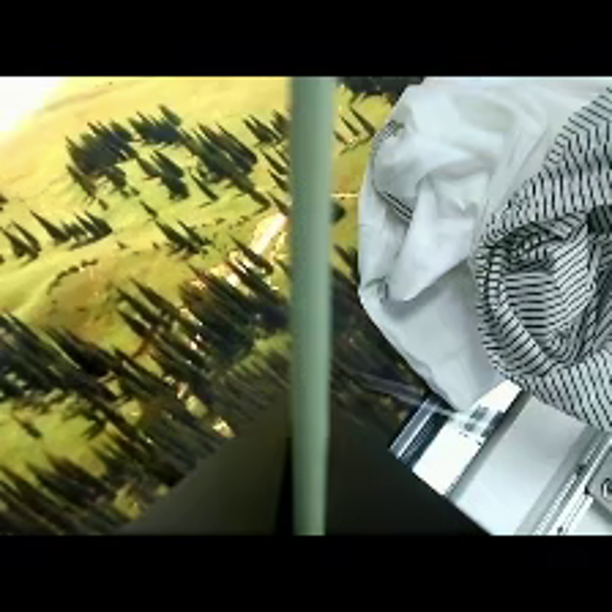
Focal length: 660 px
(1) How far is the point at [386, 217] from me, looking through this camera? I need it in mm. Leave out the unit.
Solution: 502
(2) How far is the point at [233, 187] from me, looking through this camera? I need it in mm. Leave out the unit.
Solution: 492
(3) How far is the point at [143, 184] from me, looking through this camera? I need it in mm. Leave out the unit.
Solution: 475
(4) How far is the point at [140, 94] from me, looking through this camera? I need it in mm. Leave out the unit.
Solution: 479
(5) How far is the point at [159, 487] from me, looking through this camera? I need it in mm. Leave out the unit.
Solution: 478
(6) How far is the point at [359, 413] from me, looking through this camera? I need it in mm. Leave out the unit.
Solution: 509
